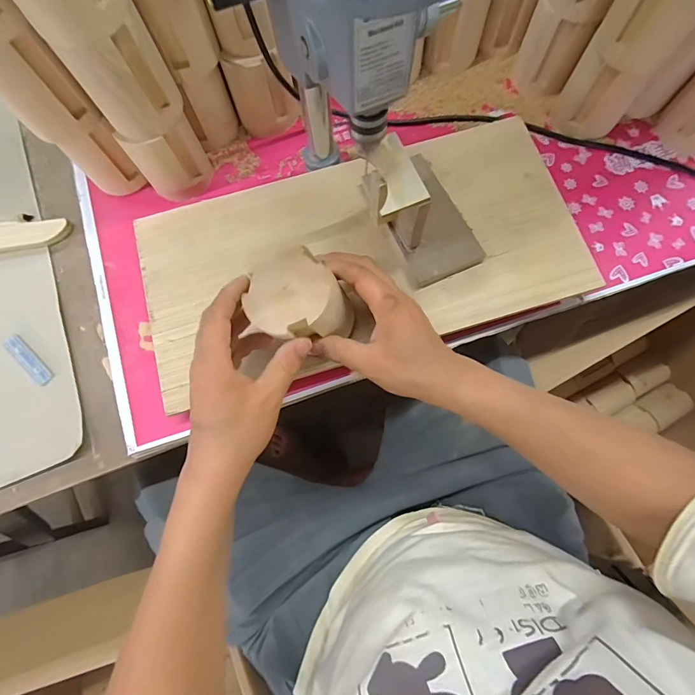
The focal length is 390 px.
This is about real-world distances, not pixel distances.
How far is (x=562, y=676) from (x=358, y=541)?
270mm

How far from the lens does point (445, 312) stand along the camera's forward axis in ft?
1.392

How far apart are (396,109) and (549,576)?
55.8 cm

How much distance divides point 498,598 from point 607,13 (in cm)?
57.0

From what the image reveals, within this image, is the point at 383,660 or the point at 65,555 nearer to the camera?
the point at 383,660

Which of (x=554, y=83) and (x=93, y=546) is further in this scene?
(x=93, y=546)

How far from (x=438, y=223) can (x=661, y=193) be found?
29.2 cm

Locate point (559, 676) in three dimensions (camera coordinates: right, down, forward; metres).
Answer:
(0.128, 0.198, 0.234)

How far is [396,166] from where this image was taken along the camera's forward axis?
1.164 feet

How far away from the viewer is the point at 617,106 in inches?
18.22

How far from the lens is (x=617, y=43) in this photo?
0.389 meters

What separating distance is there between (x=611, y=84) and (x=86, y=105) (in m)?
0.559

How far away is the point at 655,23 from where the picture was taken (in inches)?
14.28

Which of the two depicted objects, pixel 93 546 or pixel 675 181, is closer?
pixel 675 181

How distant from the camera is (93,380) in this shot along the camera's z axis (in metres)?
0.458

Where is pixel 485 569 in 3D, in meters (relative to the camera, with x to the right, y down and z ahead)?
(0.122, 0.195, 0.340)

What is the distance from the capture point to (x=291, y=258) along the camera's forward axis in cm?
32.9

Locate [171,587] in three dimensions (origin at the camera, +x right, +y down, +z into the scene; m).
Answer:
(-0.128, 0.174, 0.281)

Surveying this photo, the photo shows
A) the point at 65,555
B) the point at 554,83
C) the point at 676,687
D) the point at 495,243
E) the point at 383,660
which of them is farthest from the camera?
the point at 65,555

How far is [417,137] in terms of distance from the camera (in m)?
0.510

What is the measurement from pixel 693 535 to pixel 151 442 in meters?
0.491

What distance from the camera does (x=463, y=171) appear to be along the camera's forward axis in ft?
1.490

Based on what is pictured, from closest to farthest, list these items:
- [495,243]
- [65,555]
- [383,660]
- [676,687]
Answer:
[676,687], [383,660], [495,243], [65,555]
